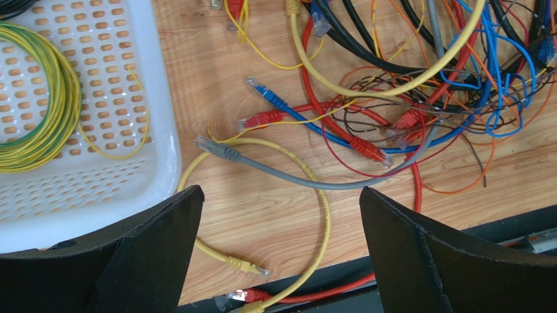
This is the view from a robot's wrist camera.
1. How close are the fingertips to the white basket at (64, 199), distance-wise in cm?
15.5 centimetres
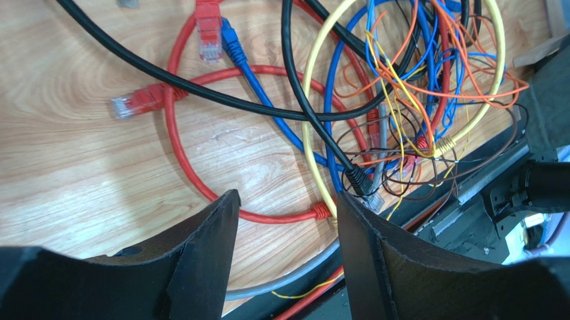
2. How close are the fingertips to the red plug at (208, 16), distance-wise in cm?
10.5 centimetres
